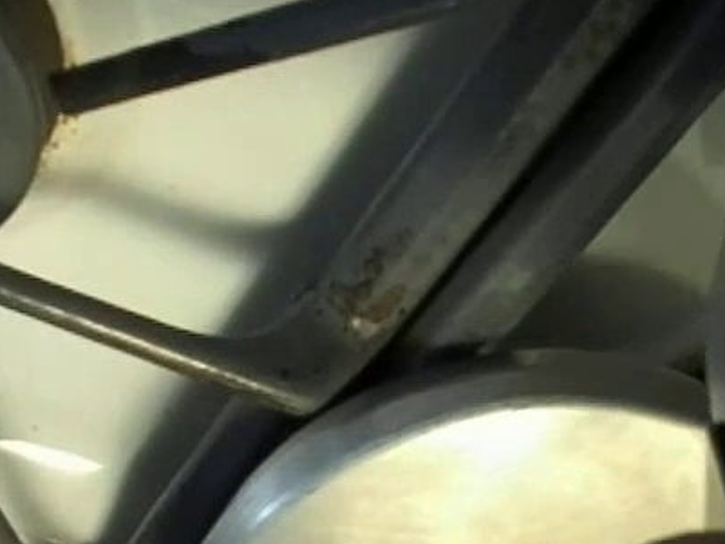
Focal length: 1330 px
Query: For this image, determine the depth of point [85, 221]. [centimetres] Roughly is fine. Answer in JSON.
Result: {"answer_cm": 29}
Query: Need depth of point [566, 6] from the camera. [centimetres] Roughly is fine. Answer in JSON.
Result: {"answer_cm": 22}
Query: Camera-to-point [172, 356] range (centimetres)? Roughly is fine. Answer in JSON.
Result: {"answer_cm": 24}
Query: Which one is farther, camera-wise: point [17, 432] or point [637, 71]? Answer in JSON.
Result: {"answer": "point [17, 432]"}
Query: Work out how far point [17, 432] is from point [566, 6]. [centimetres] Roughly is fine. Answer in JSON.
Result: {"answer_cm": 18}
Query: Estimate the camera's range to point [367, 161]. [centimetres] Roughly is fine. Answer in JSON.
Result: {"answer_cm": 27}
